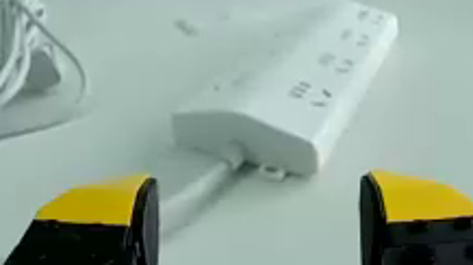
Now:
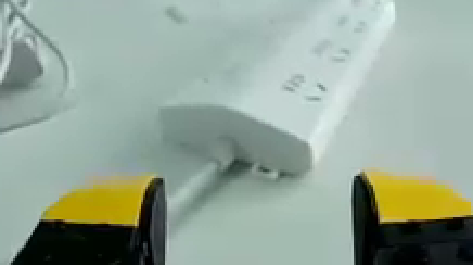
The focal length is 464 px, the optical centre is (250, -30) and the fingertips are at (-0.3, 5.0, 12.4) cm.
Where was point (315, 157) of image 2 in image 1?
[321, 160]
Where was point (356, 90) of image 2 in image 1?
[359, 99]
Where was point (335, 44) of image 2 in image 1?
[338, 56]
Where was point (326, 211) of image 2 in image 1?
[332, 211]
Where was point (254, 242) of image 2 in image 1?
[262, 238]
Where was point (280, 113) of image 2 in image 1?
[287, 117]
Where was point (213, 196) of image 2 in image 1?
[223, 195]
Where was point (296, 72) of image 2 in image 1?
[302, 80]
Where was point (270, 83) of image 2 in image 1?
[277, 90]
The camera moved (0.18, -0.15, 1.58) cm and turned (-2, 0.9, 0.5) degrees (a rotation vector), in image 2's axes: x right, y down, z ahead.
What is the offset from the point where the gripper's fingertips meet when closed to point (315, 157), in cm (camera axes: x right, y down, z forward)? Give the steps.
Same point in image 1: (321, 160)
Lens distortion: too large to triangulate
Depth: about 20.9 cm
Right of the camera: about 3.1 cm
Down from the camera: about 9.0 cm
Offset = (right, down, depth) - fingertips = (3.1, 9.0, 20.9) - (-0.3, 5.0, 12.4) = (3.4, 4.0, 8.5) cm
Is that point where the fingertips would close? no
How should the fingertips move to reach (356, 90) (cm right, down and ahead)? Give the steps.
Same point in image 1: (359, 99)
Lens distortion: too large to triangulate
Depth: about 28.4 cm
Right of the camera: about 6.8 cm
Down from the camera: about 7.6 cm
Offset = (right, down, depth) - fingertips = (6.8, 7.6, 28.4) - (-0.3, 5.0, 12.4) = (7.1, 2.6, 16.0) cm
Is that point where the fingertips would close? no
